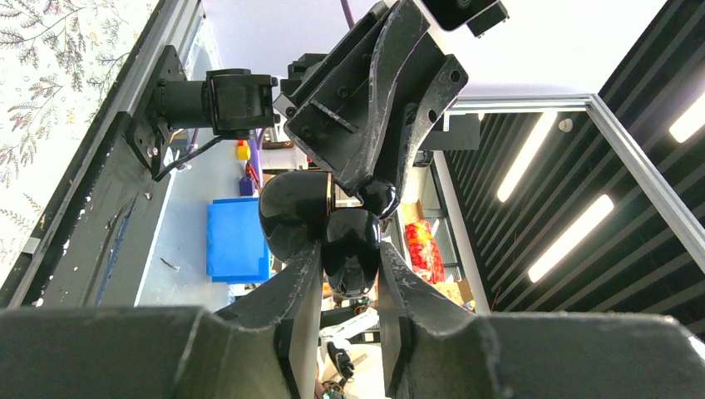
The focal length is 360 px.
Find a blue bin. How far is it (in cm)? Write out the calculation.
Position in the image: (236, 245)
Edge pixels: (235, 198), (238, 282)
Size in pixels = √((238 − 235)² + (282 − 198)²) = 84 px
True size ≈ 15.0 cm
Distance = focal length × true size ÷ size in pixels = 360 × 15.0 ÷ 84 = 64.3 cm
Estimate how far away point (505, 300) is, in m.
3.882
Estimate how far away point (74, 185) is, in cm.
31.6
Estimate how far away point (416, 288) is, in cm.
9.3
